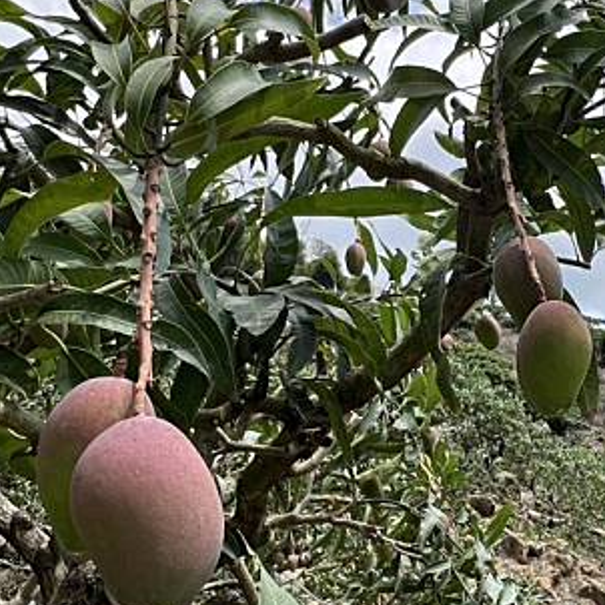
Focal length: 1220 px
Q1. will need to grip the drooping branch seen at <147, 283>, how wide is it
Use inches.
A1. 0.3 inches

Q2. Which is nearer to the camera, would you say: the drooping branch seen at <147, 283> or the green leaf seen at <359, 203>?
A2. the drooping branch

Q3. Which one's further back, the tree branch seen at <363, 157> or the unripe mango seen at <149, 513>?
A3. the tree branch

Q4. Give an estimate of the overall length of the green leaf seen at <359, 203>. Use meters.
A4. 0.168 meters

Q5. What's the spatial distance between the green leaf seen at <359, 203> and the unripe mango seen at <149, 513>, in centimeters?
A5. 41.4 centimeters

